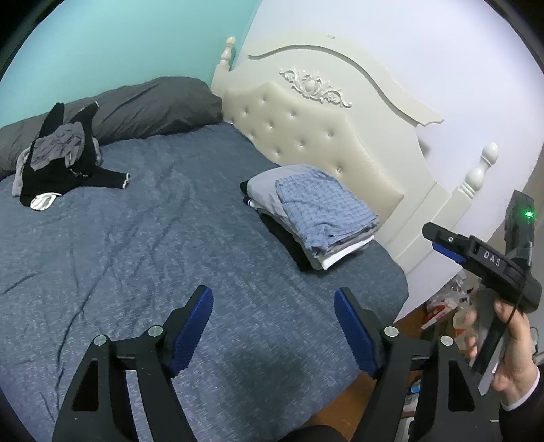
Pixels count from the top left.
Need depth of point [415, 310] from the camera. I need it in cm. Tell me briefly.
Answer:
The depth of point [415, 310] is 124cm.
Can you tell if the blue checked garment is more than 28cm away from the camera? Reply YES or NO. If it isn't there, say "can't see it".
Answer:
YES
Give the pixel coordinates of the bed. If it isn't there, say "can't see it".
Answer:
[136, 272]
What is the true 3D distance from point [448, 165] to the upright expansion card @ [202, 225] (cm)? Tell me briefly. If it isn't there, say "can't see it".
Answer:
can't see it
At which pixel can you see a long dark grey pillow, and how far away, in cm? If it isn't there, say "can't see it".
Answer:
[146, 105], 70cm
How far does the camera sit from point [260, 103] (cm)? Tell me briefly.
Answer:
Looking through the camera, point [260, 103] is about 88cm away.
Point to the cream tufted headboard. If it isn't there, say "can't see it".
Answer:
[306, 136]
